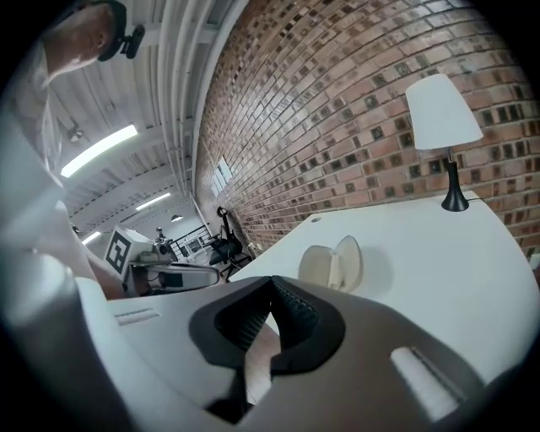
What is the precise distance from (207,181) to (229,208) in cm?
88.8

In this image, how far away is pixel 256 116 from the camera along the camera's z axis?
0.75 metres

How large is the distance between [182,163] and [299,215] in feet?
10.56

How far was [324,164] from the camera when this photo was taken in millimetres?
587

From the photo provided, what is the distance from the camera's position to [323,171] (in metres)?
0.61

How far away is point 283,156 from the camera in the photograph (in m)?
0.75

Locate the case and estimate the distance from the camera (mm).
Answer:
(333, 265), 289 mm

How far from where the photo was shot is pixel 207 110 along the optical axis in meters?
1.20

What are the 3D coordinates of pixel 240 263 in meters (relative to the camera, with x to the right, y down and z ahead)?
(-0.539, 0.841, 2.051)

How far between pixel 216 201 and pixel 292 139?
2209 mm

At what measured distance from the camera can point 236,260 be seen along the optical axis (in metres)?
2.17

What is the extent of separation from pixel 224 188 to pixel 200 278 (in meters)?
1.78

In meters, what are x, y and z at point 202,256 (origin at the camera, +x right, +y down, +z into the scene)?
(-2.107, 1.268, 3.477)

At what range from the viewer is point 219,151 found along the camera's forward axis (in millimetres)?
1399

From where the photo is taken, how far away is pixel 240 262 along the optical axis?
2052 millimetres

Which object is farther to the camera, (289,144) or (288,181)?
(288,181)

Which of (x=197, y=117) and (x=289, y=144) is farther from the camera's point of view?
(x=197, y=117)

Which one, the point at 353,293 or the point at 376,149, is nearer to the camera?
the point at 353,293
